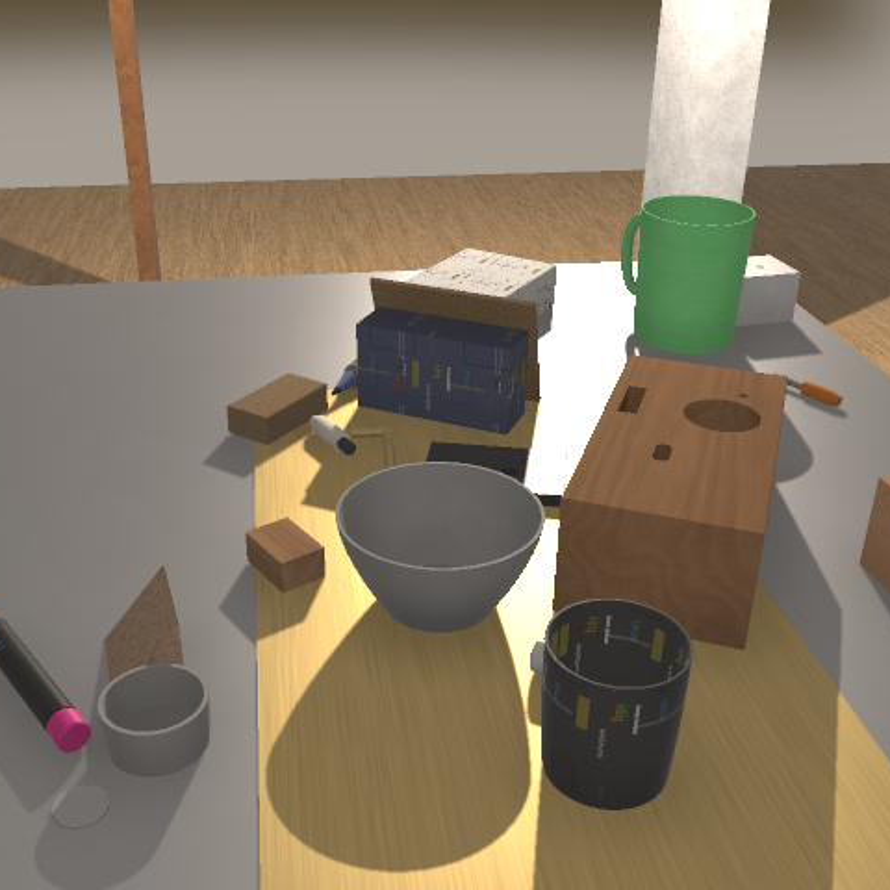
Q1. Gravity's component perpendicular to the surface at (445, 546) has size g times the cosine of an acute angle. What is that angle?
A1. About 60 degrees.

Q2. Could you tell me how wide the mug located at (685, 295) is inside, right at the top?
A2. About 94mm.

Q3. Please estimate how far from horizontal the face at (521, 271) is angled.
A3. About 1 degree.

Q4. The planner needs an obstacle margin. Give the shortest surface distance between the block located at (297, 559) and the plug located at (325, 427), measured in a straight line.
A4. About 117mm.

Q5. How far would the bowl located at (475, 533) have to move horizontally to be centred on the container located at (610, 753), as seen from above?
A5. About 154mm.

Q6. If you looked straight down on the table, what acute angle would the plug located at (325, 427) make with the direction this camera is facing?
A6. About 34 degrees.

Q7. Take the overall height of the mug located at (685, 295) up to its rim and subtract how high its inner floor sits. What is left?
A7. About 112mm.

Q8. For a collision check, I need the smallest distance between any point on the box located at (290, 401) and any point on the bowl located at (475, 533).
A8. About 172mm.

